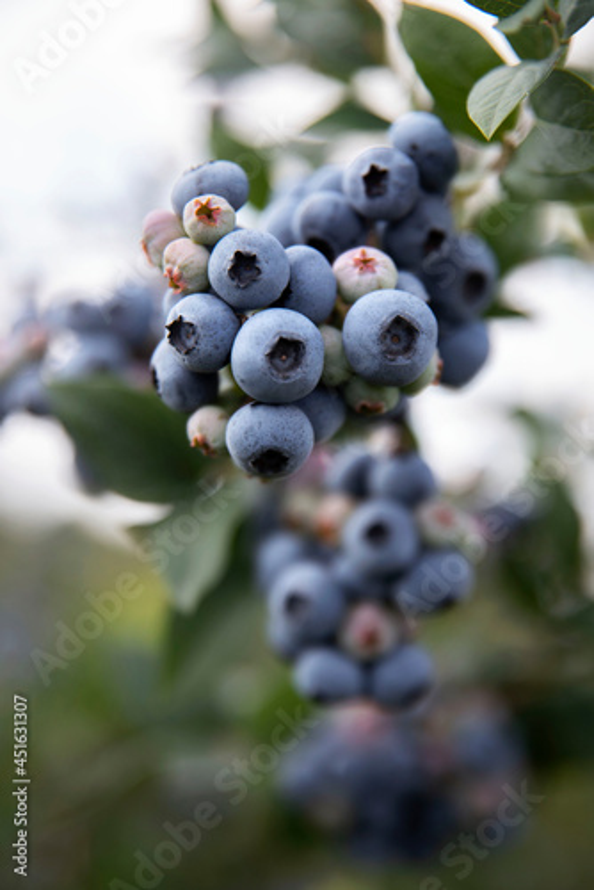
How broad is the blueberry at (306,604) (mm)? 15 mm
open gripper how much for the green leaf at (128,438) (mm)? 20 mm
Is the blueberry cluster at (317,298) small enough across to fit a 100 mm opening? Yes
